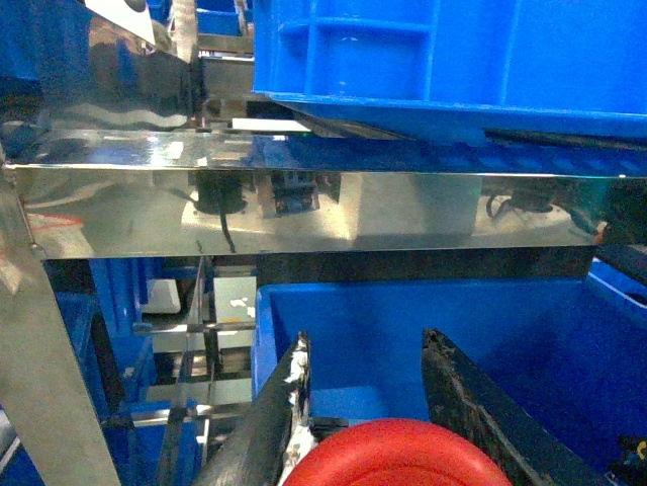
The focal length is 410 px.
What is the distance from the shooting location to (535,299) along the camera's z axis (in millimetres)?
570

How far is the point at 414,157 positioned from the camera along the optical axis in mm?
165

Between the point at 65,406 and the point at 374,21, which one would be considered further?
the point at 65,406

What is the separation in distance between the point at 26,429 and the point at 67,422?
16 millimetres

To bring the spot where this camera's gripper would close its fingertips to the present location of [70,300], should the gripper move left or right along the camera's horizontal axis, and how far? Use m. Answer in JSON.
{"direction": "left", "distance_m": 0.115}

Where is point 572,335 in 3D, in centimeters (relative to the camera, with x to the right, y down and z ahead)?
(34.7, 12.1, 59.0)

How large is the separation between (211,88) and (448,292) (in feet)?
1.95

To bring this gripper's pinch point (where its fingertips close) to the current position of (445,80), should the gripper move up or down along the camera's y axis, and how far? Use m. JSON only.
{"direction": "up", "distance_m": 0.079}

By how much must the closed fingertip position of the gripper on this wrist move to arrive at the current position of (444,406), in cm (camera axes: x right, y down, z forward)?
(1.5, 1.0, -1.4)

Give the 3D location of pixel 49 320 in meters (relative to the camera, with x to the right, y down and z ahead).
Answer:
(-0.108, 0.026, 0.154)

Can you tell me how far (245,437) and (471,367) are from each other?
4.6 centimetres

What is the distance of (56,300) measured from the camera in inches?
5.94

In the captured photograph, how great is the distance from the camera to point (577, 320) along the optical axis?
58.3 centimetres

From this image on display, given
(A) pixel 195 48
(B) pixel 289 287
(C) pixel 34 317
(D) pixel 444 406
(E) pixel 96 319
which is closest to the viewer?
(D) pixel 444 406

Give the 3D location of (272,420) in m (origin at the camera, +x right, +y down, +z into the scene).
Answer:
(-0.010, 0.028, 0.068)

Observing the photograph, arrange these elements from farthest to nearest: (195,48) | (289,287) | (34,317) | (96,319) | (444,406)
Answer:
1. (195,48)
2. (289,287)
3. (96,319)
4. (34,317)
5. (444,406)

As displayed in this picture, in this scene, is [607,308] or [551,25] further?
[607,308]

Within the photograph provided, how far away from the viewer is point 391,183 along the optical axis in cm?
15.0

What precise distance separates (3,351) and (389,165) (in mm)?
166

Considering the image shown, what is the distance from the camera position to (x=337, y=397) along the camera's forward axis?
1.817 feet

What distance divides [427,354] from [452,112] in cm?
8.1

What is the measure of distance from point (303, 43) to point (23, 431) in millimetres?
203

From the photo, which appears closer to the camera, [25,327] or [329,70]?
[329,70]

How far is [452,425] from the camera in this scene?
82 mm

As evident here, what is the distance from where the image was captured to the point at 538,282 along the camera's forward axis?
0.56m

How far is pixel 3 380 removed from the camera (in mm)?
165

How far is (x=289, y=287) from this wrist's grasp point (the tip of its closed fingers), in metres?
0.40
